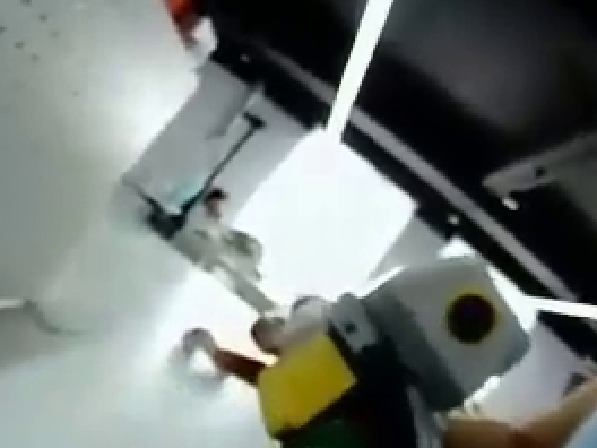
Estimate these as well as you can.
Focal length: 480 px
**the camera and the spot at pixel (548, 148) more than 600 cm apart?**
no

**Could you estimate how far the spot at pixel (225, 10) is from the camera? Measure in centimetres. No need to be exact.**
452

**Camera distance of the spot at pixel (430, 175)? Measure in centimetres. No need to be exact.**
491

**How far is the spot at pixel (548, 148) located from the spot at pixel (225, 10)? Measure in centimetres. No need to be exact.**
332

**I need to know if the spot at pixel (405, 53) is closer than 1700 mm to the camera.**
no

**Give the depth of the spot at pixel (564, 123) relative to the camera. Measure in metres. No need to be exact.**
2.89

